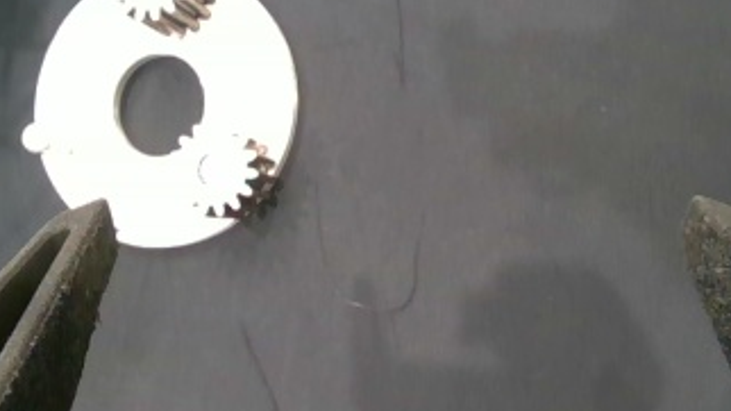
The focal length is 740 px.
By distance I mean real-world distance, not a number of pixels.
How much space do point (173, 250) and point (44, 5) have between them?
0.148 meters

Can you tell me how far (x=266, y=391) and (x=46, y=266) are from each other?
9.96 inches

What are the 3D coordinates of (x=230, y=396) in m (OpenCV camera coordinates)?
(-0.065, 0.092, 0.347)

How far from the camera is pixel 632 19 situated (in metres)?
0.320

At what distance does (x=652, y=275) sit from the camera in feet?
1.021

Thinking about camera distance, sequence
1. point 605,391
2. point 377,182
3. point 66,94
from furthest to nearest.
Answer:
1. point 66,94
2. point 377,182
3. point 605,391

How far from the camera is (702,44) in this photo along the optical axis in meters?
0.313

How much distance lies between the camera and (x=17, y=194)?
379 millimetres

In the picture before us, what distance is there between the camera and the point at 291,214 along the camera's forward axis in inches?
13.66

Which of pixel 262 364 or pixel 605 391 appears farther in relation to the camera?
pixel 262 364

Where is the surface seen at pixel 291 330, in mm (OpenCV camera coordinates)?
(-35, 59, 343)

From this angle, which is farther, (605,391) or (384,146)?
(384,146)

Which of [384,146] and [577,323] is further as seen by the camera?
[384,146]

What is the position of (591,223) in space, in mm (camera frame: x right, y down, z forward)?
(95, 8, 318)

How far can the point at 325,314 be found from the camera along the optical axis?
13.39 inches

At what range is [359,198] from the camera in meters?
0.340

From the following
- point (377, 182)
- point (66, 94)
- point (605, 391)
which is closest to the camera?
point (605, 391)

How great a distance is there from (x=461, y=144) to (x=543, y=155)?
0.035 metres

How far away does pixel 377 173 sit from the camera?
0.339 meters

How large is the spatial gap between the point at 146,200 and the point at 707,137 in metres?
0.253

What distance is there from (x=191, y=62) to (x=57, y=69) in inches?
2.92

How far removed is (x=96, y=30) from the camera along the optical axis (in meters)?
0.367

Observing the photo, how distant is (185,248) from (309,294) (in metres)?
0.067
